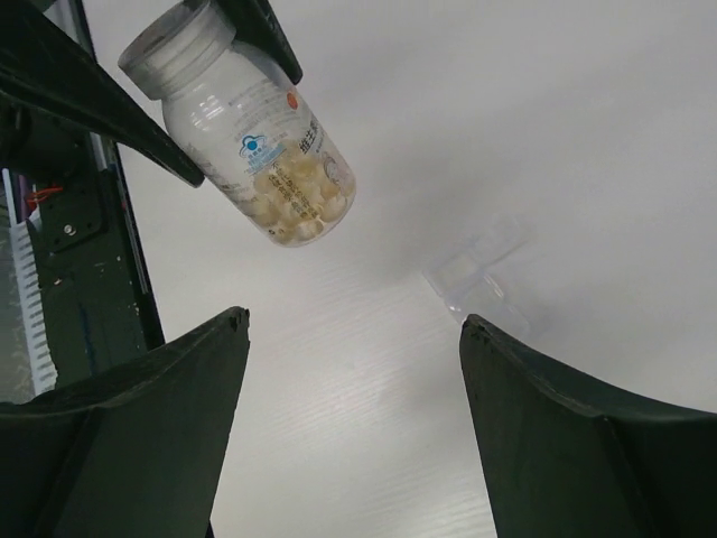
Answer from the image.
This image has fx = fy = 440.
For the spot at [290, 109] versus the spot at [496, 257], the deeper object is the spot at [496, 257].
The photo places the spot at [334, 435] at a depth of three hundred forty-seven millimetres.
The spot at [496, 257] and the spot at [599, 283] sit about seventy-seven millimetres from each other.
